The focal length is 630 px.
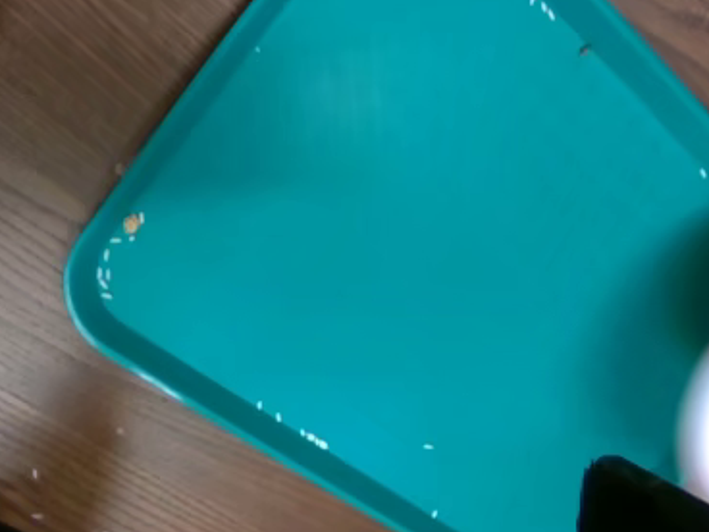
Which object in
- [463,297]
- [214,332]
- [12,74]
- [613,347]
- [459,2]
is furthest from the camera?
[613,347]

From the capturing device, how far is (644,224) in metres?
0.388

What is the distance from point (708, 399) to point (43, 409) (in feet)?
1.215

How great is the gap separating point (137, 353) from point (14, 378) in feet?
0.240

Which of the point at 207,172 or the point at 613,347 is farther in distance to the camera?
the point at 613,347

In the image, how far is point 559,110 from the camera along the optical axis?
35.0 cm

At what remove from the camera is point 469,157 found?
34.8 centimetres

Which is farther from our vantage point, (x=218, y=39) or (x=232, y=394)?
(x=232, y=394)

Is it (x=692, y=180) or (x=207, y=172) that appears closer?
(x=207, y=172)

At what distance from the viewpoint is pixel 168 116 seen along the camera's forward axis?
0.962ft

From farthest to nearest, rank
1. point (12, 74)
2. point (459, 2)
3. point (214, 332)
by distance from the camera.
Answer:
point (214, 332)
point (459, 2)
point (12, 74)

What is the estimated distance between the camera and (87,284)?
0.320m

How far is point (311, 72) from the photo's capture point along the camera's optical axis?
313mm

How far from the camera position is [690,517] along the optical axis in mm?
77

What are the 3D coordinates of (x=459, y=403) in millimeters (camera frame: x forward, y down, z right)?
(405, 87, 65)

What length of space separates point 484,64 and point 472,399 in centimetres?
20.3

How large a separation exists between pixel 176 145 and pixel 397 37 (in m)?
0.124

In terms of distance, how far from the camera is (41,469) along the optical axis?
0.358 meters

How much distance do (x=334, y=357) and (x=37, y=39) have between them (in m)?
0.232

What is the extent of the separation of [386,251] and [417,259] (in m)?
0.019

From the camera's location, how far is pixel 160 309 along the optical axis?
33.8 cm

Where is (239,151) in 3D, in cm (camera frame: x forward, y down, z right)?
(31.8, -5.9, -6.0)

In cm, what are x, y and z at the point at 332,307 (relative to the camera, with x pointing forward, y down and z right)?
(36.1, 2.4, -1.4)
